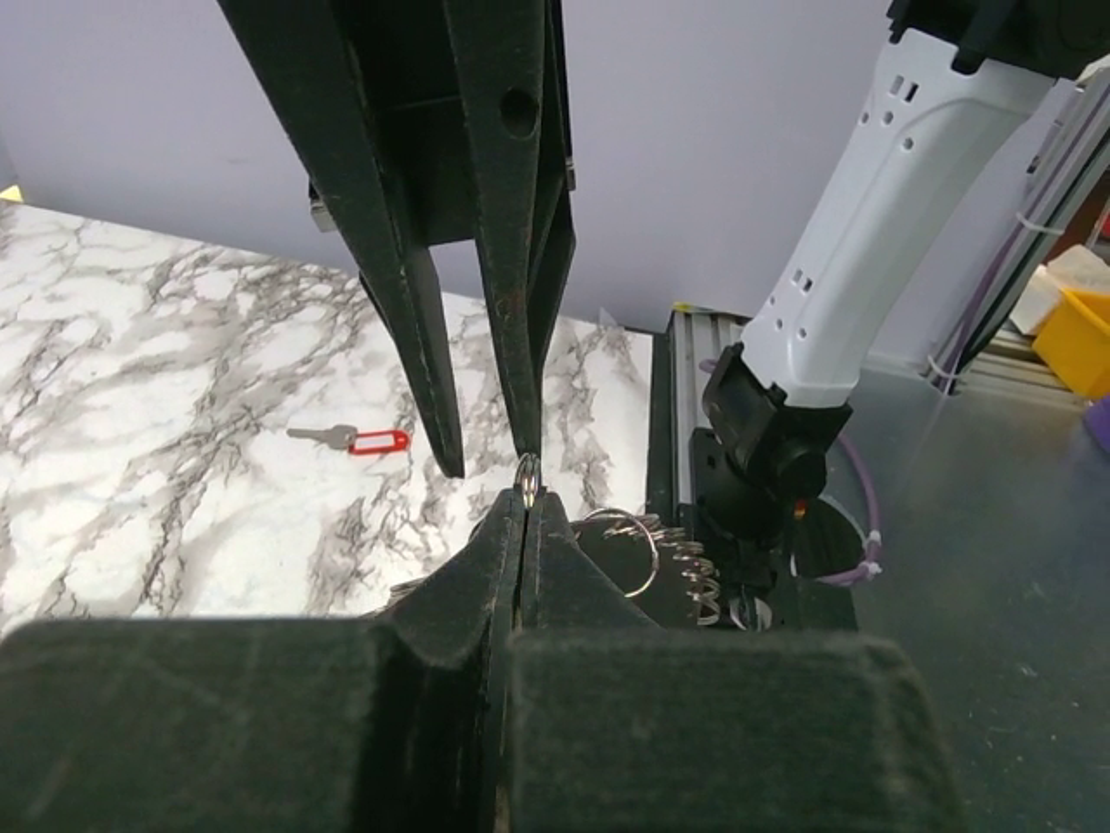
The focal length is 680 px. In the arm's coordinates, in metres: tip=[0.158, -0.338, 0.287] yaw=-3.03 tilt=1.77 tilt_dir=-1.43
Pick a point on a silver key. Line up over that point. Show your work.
Silver key: at (337, 438)
Spot straight below the gripper: below the image
Offset right in the image ≈ -0.131 m
Offset up in the image ≈ 0.300 m
Image right, in the arm's axes = (cos(yaw), sin(yaw)) = (cos(-3.03), sin(-3.03)) = (-0.994, -0.111)
Image up, in the arm's axes = (-sin(yaw), cos(yaw)) = (0.111, -0.994)
Move = offset right * image right + offset up * image up = -0.131 * (-0.994, -0.111) + 0.300 * (0.111, -0.994) = (0.164, -0.284) m
Target = tip + move = (0.158, -0.338) + (0.164, -0.284) = (0.322, -0.622) m
Length of the move = sqrt(0.164^2 + (-0.284)^2) = 0.328 m
Lined up before the move (within 0.02 m)? 0.328 >= 0.02, so no
